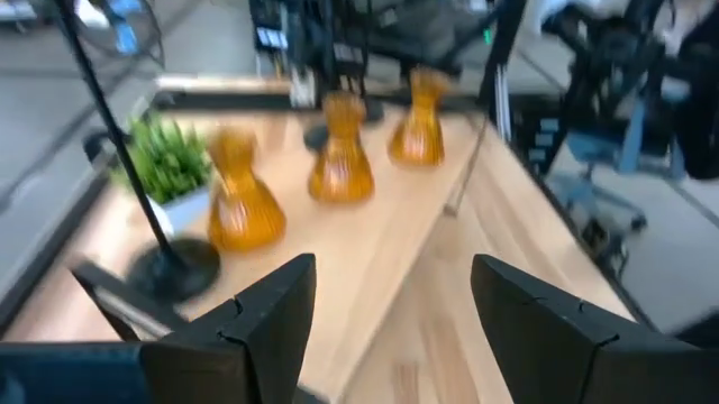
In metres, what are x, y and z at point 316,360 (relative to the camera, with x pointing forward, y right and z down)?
(0.253, -0.032, 0.108)

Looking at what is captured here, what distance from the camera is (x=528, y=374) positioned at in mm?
77

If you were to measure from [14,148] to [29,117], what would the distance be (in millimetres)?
351

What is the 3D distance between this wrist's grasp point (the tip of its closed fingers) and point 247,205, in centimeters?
21.8

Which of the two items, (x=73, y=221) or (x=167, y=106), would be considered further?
(x=167, y=106)

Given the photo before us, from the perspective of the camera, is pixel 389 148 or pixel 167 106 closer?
pixel 389 148

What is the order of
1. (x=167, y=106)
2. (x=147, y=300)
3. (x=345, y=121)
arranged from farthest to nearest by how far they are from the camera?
1. (x=167, y=106)
2. (x=345, y=121)
3. (x=147, y=300)

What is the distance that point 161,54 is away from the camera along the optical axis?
119.37 inches

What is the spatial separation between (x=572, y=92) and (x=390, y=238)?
2.640 feet

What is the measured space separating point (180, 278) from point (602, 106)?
0.982 m

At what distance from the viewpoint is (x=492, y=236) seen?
570 mm

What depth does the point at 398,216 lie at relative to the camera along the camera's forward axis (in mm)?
367

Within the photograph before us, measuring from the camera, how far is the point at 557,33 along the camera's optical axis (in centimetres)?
100.4

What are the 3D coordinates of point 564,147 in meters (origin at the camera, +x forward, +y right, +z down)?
(0.964, 0.539, -0.156)

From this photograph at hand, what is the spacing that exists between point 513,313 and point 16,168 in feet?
8.549

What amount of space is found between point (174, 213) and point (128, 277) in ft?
0.703

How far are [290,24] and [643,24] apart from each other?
694mm

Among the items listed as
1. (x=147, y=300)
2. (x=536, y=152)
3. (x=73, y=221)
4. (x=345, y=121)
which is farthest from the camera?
(x=536, y=152)

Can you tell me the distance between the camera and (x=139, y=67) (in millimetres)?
2842

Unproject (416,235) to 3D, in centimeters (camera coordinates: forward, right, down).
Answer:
(35.0, 5.2, 2.8)

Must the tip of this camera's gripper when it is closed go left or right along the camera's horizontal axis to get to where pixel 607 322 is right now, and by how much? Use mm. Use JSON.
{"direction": "right", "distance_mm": 34}

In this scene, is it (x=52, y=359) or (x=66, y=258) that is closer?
(x=52, y=359)

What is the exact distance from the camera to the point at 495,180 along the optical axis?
2.236ft

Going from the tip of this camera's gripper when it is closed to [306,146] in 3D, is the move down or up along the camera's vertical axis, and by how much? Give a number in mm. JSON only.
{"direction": "up", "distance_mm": 90}

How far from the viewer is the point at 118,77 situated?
2.686 meters

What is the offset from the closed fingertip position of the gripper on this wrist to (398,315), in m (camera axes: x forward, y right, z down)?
(0.341, 0.034, 0.117)

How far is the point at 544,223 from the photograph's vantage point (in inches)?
23.77
